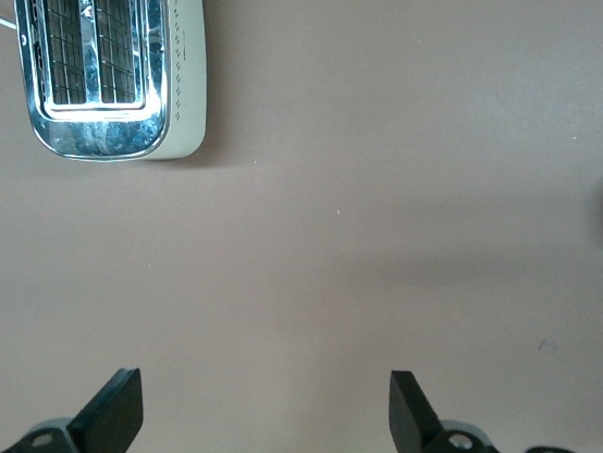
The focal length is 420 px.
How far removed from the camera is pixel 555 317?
0.635 m

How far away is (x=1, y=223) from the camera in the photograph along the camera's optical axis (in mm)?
636

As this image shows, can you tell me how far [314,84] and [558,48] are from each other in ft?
1.088

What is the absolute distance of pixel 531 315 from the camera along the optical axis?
2.085 ft

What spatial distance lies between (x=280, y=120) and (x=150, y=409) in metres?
0.508

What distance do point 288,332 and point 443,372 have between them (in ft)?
0.817

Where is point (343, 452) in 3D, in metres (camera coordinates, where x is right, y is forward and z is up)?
(0.069, 0.681, -0.371)

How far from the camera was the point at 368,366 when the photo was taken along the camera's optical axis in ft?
2.151

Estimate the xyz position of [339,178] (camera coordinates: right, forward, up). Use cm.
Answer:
(5.4, 61.0, 6.9)

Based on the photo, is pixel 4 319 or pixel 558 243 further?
pixel 4 319

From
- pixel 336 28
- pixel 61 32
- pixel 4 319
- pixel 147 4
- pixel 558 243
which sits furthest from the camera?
pixel 4 319

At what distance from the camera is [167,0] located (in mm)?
420

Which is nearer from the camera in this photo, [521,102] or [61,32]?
[61,32]

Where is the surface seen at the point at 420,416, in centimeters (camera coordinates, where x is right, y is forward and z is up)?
(3.3, 11.7, -5.3)

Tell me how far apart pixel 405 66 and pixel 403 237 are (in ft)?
0.782

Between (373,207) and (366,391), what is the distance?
0.292 meters

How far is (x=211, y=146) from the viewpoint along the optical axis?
608 millimetres

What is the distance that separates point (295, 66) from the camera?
588 mm

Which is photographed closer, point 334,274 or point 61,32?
point 61,32

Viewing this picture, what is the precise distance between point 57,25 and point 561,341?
78.4cm

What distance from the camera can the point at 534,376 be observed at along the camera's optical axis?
65.1 centimetres

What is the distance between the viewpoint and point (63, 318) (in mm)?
658

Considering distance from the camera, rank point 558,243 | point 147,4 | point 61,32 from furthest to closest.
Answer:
point 558,243 > point 61,32 > point 147,4
